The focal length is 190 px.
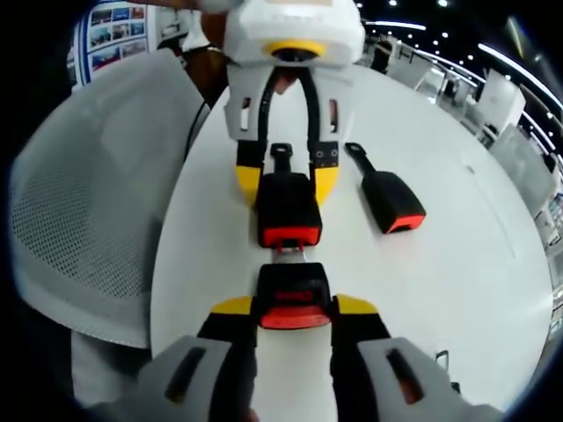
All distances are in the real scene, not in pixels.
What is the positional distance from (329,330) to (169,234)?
0.17 m

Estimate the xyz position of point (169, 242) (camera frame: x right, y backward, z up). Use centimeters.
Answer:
(-11.4, -15.3, -2.7)

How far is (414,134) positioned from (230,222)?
432mm

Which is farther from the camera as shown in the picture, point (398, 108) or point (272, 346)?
point (398, 108)

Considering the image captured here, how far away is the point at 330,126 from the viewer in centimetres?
12.7

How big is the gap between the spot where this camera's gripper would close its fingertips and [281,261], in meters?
0.04

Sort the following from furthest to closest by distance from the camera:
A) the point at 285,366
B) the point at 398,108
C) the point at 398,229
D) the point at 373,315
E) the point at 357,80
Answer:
the point at 357,80
the point at 398,108
the point at 398,229
the point at 285,366
the point at 373,315

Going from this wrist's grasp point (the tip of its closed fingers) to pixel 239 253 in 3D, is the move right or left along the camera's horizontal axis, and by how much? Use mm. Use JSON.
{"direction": "left", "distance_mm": 45}

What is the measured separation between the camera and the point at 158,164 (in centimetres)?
20.3

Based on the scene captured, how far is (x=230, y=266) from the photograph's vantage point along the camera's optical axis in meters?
0.14

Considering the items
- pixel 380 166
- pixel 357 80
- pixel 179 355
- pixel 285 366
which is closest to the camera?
pixel 179 355

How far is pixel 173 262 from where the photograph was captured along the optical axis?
141mm

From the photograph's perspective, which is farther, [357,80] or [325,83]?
[357,80]

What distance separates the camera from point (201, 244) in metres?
0.15

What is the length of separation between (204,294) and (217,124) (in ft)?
0.92

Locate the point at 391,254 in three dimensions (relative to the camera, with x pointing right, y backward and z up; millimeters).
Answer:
(101, -157, -39)

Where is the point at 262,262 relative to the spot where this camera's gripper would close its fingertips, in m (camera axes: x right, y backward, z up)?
(-0.025, -0.023, 0.022)

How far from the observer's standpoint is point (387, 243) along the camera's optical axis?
0.538ft

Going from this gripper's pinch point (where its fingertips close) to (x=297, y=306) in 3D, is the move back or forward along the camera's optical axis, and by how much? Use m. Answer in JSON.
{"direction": "back", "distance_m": 0.019}

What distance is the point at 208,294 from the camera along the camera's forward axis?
0.423 feet

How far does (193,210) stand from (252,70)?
14.3 cm

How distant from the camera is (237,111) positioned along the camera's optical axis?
12.0 cm

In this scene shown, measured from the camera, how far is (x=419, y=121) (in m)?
0.41

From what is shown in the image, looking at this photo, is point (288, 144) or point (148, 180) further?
point (288, 144)

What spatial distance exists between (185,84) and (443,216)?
19.49 inches

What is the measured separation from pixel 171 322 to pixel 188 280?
0.135 ft

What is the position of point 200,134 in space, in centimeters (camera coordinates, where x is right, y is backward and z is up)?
(-14.6, -26.6, 13.3)
